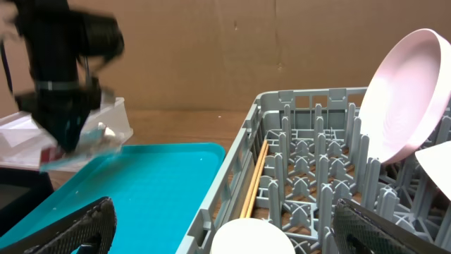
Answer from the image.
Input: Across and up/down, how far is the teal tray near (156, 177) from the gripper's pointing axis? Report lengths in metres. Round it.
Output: The sideways and vertical offset from the gripper's axis to the teal tray near (156, 177) is 0.13 metres to the left and 0.20 metres down.
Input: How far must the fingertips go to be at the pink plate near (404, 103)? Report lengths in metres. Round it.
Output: I estimate 0.33 metres.
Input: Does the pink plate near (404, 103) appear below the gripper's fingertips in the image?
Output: No.
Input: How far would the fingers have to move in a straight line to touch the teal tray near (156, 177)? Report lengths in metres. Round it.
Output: The fingertips are 0.37 metres from the teal tray.
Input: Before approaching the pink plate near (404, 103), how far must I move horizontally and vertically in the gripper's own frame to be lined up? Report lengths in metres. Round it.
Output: You'd move 0.24 metres to the right and 0.03 metres down.
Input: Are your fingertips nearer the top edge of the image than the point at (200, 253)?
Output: Yes.
